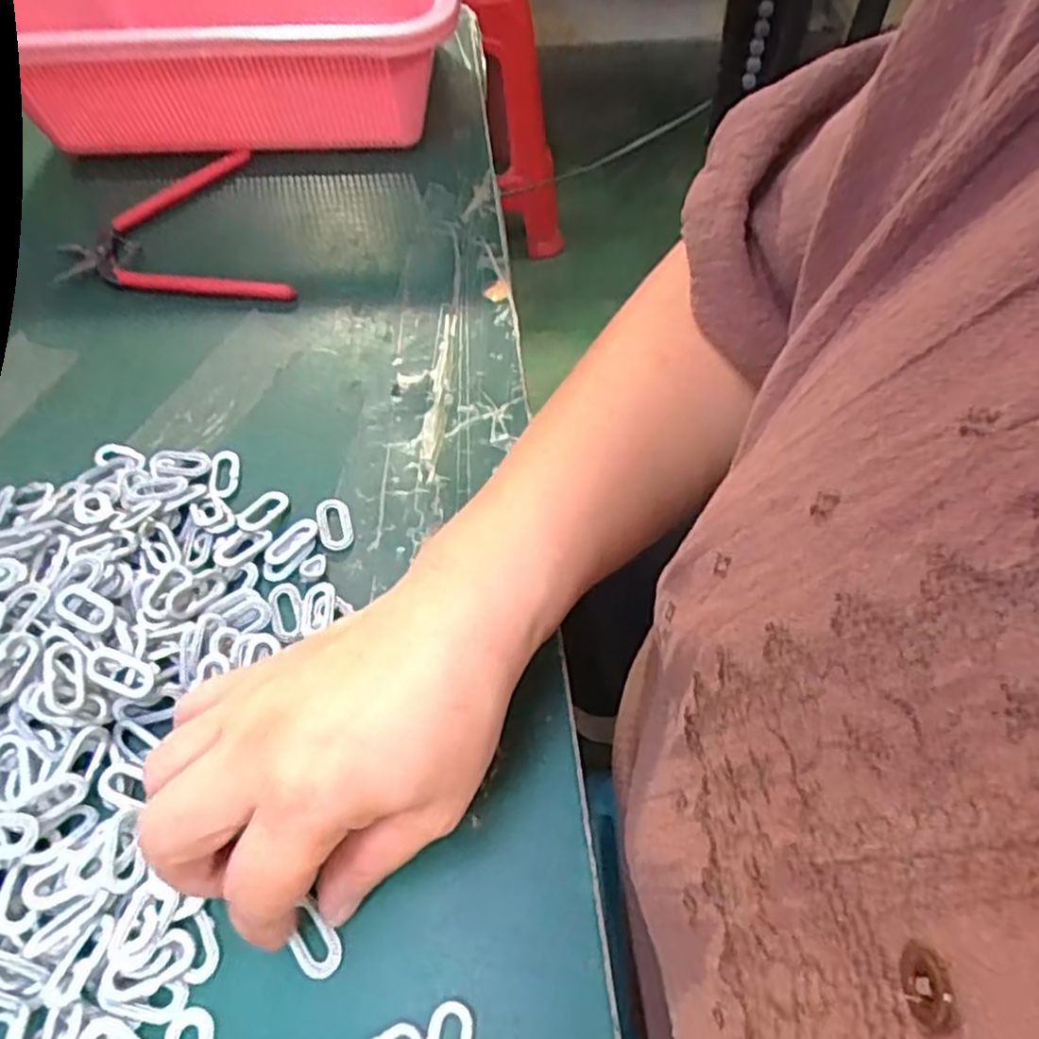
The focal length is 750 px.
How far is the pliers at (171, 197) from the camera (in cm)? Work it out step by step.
Opposite edges: (56, 278), (297, 295)
Actual size across the line of sight ≈ 14.2 cm
Size in the image = √((297 - 56)² + (295 - 278)²) = 242 px
Distance = focal length × actual size / size in the image = 750 × 14.2 / 242 = 44.0 cm
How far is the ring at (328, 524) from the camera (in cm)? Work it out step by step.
Opposite edges: (328, 499), (340, 551)
Actual size across the line of sight ≈ 2.4 cm
Size in the image = √((340 - 328)² + (551 - 499)²) = 53 px
Distance = focal length × actual size / size in the image = 750 × 2.4 / 53 = 34.0 cm
